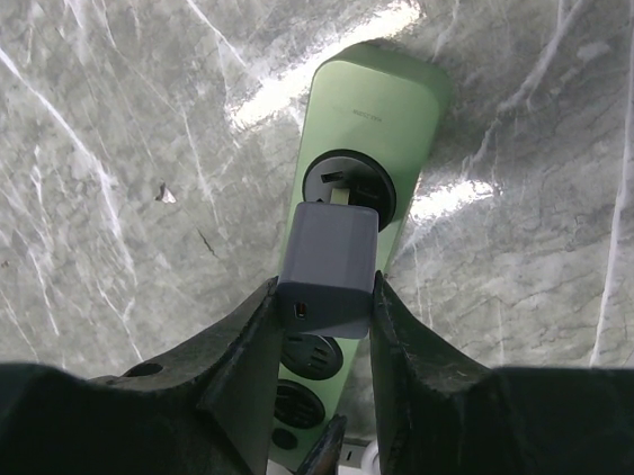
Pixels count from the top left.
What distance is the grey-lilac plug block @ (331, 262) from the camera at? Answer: Approximately 5.1 inches
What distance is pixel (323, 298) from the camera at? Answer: Approximately 5.1 inches
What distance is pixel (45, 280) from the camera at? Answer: Approximately 12.8 inches
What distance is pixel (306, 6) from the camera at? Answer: Approximately 6.6 inches
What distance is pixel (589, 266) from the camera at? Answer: Approximately 6.9 inches
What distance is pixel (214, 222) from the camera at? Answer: Approximately 9.4 inches
